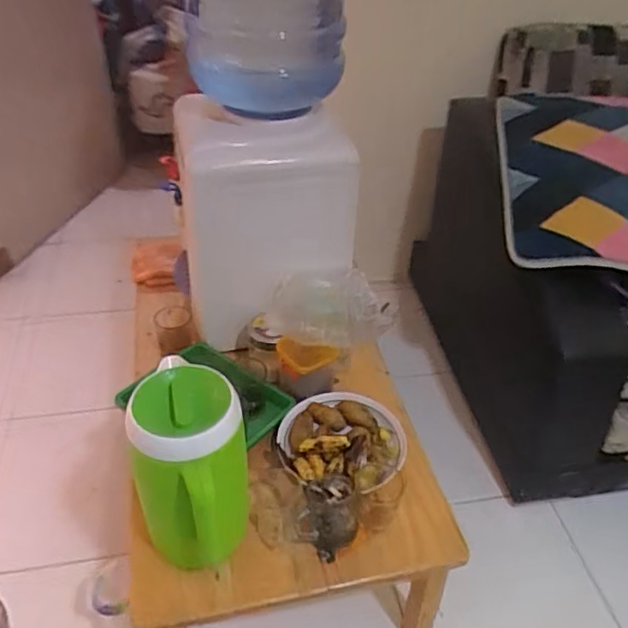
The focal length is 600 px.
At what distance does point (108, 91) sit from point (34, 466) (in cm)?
130.4

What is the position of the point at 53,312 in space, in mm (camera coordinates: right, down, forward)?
(-744, -4, 1738)

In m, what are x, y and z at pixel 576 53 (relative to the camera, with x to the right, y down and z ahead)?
(0.650, -0.645, 1.463)

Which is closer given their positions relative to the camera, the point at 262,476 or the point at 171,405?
the point at 171,405

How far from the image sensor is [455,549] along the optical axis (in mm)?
864

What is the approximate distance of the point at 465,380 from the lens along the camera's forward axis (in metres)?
1.286

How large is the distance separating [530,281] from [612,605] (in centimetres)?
62.6

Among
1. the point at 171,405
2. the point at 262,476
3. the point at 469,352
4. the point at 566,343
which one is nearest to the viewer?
the point at 171,405

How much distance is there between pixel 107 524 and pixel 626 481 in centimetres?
113.5

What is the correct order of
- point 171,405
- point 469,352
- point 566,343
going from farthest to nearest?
point 469,352, point 566,343, point 171,405

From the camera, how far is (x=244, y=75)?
2.859ft

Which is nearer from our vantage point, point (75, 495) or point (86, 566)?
point (86, 566)

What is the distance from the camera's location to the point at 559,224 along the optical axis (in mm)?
1063

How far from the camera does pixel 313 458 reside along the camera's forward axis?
3.172 feet

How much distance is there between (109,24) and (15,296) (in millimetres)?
934

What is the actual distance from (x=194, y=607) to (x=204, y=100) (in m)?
0.767

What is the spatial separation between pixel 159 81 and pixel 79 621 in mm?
1587

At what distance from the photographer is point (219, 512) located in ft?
2.620

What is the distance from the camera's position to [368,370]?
116.5 centimetres

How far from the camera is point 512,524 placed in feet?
4.144

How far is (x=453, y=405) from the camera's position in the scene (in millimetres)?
1415

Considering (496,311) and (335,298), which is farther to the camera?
(496,311)

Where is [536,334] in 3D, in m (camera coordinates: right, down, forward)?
(0.436, 0.041, 1.162)
